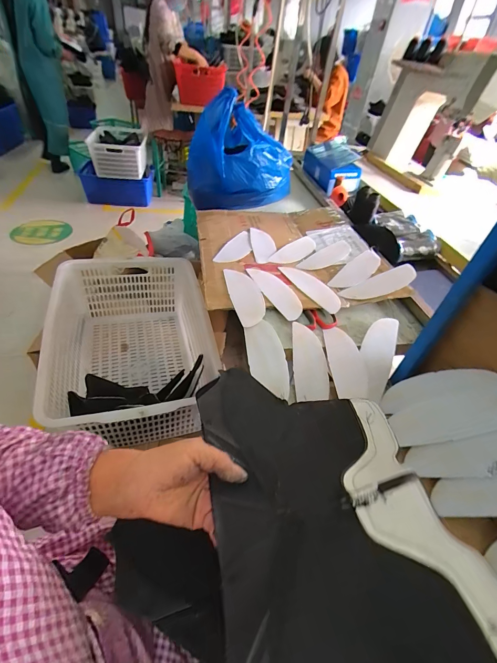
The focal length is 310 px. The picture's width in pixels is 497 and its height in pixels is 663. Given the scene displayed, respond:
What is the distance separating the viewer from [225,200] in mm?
1062

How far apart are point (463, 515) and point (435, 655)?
0.946 ft

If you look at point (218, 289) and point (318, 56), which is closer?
point (218, 289)

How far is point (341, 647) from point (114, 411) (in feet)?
1.846

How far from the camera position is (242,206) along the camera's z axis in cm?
108.2

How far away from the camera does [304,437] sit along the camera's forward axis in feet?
1.128

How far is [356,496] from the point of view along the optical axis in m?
0.274

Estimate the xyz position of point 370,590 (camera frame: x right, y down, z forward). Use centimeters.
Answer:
(9.3, 19.9, 23.8)

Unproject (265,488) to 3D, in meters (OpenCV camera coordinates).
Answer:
(0.016, 0.143, 0.283)

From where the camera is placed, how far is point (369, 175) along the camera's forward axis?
51.83 inches

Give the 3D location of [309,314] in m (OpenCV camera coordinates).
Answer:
(0.135, -0.038, 0.686)

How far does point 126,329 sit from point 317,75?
231.8 centimetres

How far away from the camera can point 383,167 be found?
1324 millimetres

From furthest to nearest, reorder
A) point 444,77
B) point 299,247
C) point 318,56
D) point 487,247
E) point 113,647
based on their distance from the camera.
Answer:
point 318,56 → point 444,77 → point 299,247 → point 487,247 → point 113,647

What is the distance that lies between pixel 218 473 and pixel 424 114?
1.931 metres

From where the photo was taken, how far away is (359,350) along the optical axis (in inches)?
25.61

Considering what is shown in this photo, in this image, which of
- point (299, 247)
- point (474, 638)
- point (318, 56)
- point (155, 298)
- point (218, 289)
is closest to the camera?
point (474, 638)

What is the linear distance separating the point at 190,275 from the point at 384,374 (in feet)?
2.408

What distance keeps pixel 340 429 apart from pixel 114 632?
325 mm

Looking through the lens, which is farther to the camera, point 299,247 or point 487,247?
point 299,247

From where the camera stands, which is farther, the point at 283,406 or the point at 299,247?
the point at 299,247

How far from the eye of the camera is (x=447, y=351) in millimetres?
565

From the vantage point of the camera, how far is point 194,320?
119.0 cm
